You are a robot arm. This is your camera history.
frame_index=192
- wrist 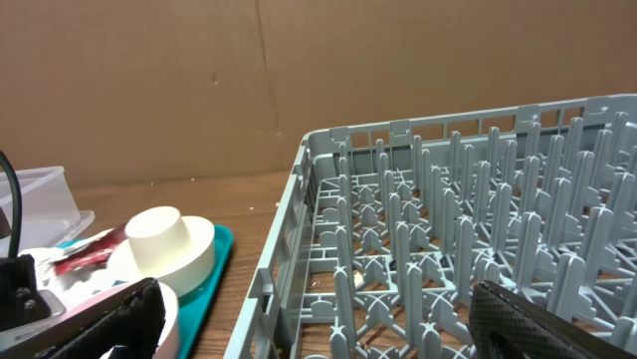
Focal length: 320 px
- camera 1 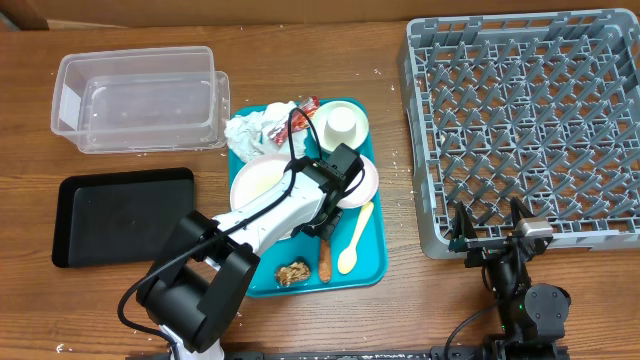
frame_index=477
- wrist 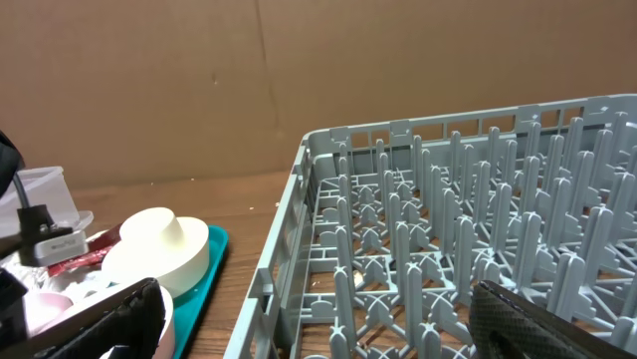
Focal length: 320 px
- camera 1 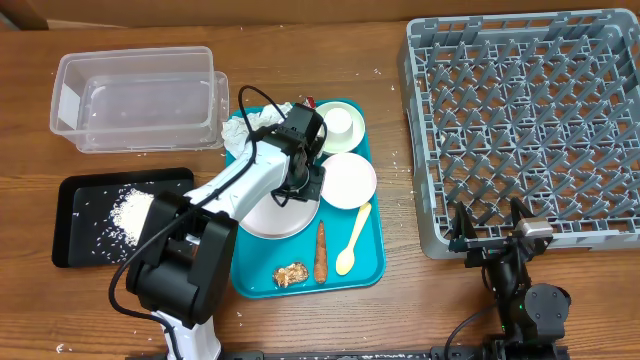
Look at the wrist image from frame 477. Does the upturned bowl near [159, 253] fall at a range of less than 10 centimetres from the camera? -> No
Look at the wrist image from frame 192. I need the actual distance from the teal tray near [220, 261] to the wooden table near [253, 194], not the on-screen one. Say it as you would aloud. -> Twenty centimetres
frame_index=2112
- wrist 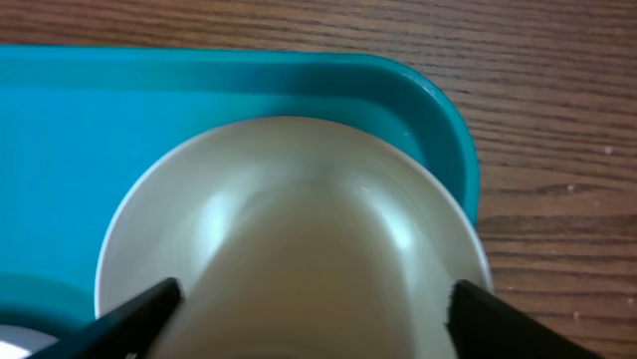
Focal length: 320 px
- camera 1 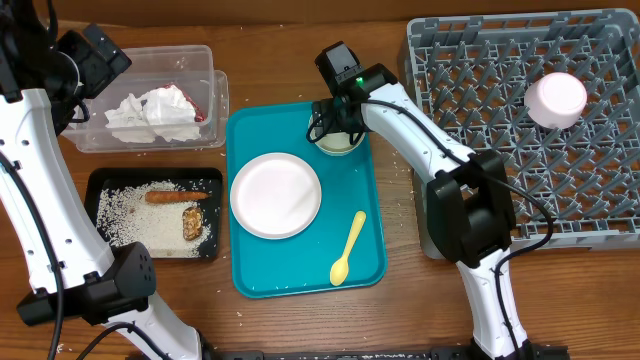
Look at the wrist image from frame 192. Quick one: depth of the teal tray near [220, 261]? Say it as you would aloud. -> Thirty-nine centimetres
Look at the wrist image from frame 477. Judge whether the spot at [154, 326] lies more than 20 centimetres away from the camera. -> No
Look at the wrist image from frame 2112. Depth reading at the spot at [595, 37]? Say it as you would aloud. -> Thirteen centimetres
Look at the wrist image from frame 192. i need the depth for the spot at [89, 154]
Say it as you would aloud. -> Sixty-nine centimetres
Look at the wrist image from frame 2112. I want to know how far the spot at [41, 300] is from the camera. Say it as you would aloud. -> Sixteen centimetres
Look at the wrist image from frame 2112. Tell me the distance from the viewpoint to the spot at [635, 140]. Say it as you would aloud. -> Thirteen centimetres
